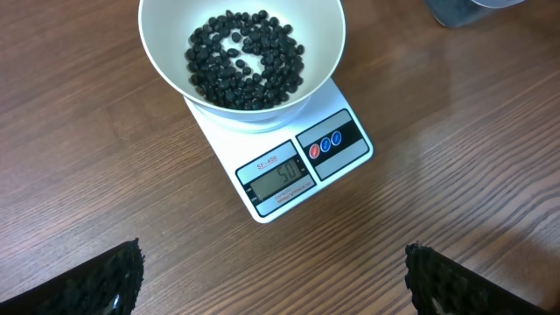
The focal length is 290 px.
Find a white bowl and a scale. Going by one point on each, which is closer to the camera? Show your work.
White bowl: at (170, 17), depth ~ 25.5 cm
Scale: at (286, 154), depth ~ 29.5 cm
Compare the depths: 25.5 < 29.5
Closer: white bowl
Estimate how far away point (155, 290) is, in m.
0.273
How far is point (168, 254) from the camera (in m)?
0.281
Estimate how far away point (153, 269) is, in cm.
27.6
